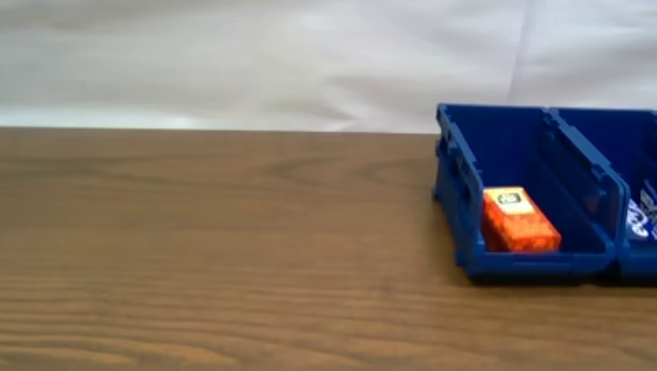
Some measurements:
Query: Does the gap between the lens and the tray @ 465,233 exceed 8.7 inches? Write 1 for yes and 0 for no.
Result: 1
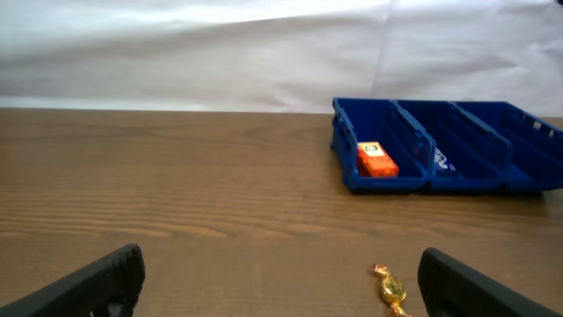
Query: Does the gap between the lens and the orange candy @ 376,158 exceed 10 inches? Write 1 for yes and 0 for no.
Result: 1
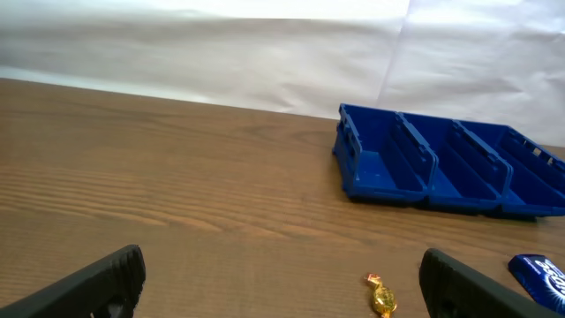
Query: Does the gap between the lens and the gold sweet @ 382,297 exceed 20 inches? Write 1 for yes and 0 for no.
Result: 0
